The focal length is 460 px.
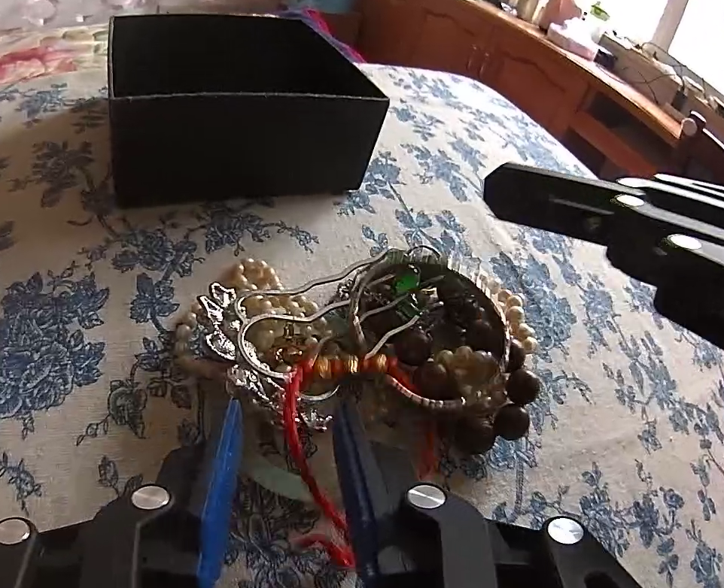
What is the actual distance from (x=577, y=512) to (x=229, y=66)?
1.013 feet

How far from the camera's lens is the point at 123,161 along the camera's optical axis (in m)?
0.168

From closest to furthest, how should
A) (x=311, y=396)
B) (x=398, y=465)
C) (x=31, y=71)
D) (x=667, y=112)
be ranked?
(x=398, y=465)
(x=311, y=396)
(x=31, y=71)
(x=667, y=112)

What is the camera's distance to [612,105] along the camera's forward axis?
3.712 ft

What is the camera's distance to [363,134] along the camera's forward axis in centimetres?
21.5

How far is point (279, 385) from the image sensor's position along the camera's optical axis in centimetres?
14.1

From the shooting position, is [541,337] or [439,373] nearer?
[439,373]

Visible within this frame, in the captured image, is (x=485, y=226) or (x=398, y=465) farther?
(x=485, y=226)

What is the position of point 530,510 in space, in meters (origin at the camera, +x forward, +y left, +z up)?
(0.153, -0.066, -0.080)

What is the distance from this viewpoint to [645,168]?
1053 mm

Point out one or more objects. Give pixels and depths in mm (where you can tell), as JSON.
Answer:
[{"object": "black box", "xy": [240, 113], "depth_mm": 178}, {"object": "silver ornament", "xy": [226, 321], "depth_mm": 147}, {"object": "red cord", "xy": [293, 418]}, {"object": "wooden cabinet", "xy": [469, 39], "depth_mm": 1391}]

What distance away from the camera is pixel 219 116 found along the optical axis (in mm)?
173

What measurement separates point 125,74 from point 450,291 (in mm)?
225

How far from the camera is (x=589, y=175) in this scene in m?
0.389

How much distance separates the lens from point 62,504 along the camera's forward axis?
0.104 meters

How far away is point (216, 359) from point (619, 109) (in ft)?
4.596

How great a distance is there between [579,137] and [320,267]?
4.444ft

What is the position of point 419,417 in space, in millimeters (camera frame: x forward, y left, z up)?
(164, -22, -45)
